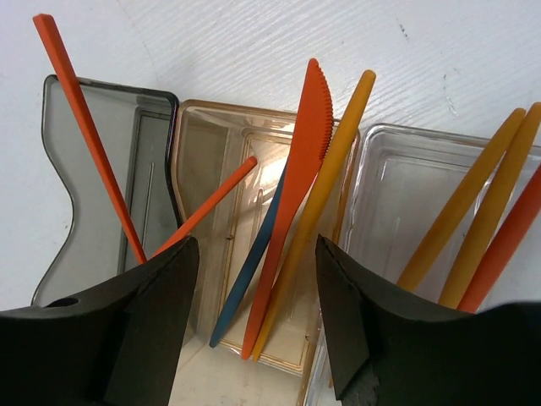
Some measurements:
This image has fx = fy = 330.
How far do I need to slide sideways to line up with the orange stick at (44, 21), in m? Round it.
left: 0.09 metres
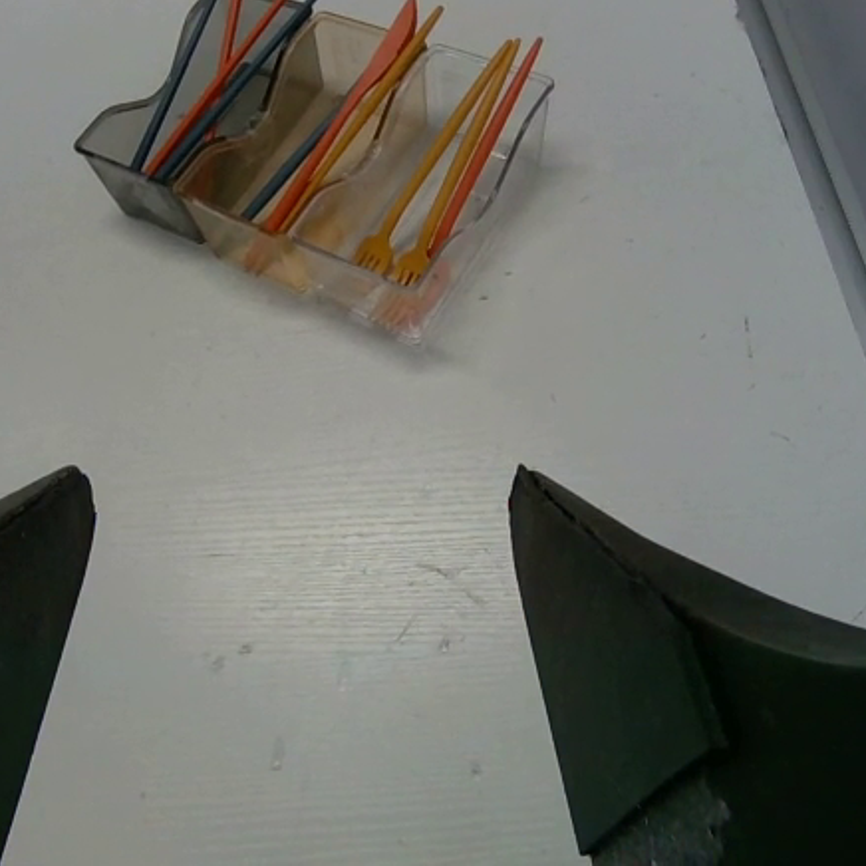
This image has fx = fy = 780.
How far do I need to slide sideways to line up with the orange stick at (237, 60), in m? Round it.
left: 0.06 metres
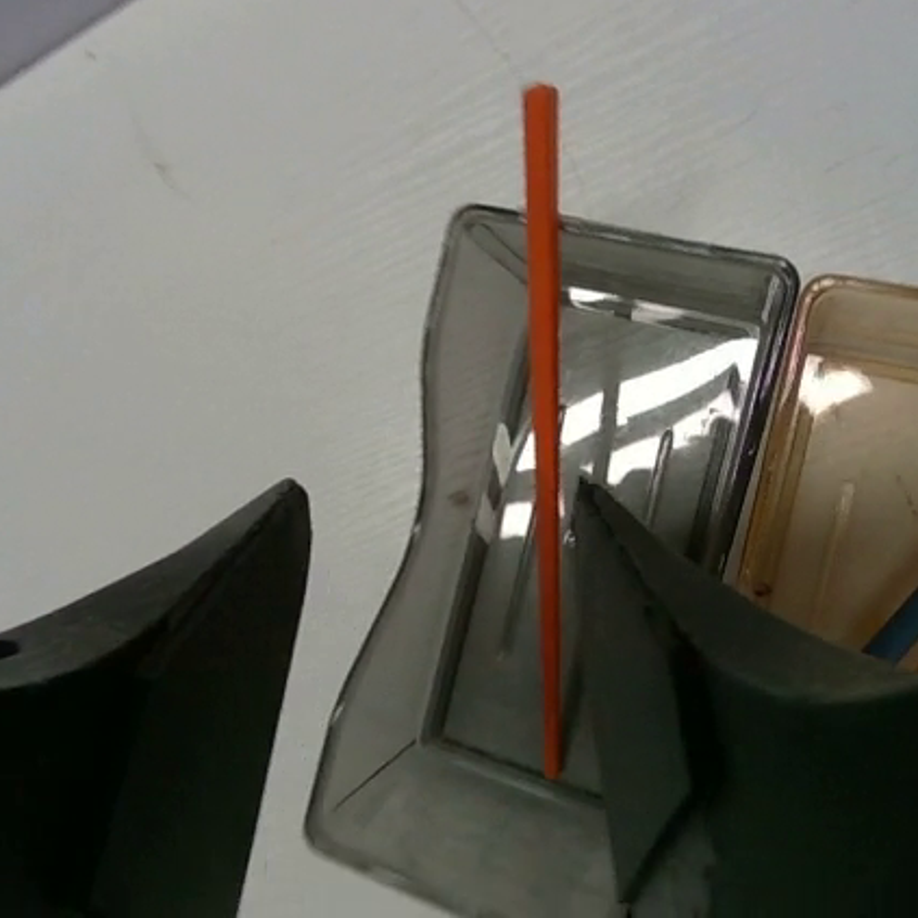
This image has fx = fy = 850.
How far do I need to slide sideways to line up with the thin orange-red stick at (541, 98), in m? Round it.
right: 0.02 metres
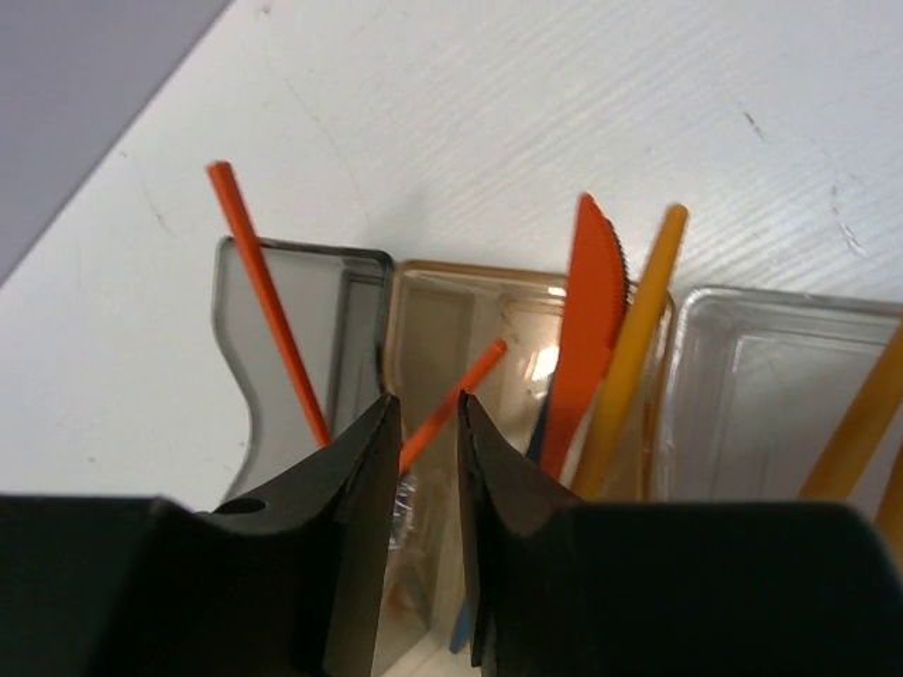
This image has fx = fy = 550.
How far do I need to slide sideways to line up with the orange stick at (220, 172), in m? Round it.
left: 0.07 metres
